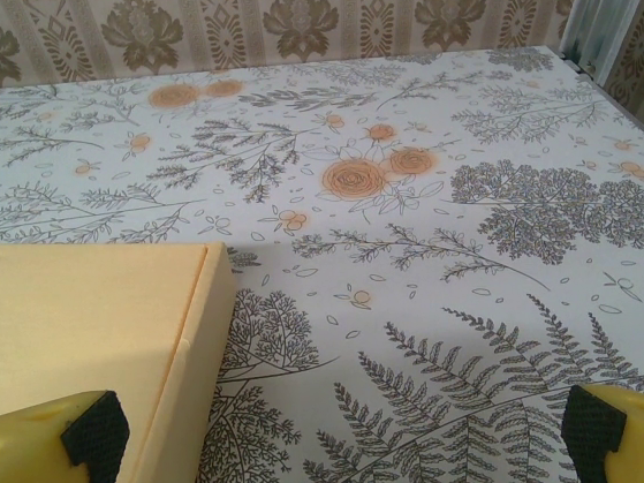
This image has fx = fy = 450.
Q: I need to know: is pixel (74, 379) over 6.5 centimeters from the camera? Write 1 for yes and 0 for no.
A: 1
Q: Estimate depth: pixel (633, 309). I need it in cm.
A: 20.6 centimeters, roughly.
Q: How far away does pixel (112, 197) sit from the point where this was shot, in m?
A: Looks like 0.281 meters.
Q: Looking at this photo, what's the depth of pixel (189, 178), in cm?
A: Looks like 29.1 centimeters.
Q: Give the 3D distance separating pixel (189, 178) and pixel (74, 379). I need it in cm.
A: Looks like 16.6 centimeters.
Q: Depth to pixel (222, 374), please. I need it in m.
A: Close to 0.195 meters.
